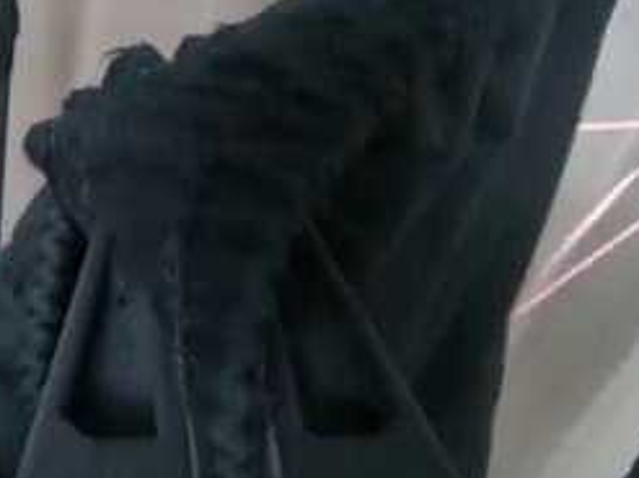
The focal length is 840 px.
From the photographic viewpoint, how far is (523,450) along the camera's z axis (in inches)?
45.28

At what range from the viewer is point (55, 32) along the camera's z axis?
1.215m

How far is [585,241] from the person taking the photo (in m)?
1.005

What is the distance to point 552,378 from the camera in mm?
1095

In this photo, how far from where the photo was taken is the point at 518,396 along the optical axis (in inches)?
44.26

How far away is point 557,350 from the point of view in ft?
3.538

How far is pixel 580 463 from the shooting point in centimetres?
113.0

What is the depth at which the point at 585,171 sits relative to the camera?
946mm

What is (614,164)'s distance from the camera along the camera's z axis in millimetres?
931
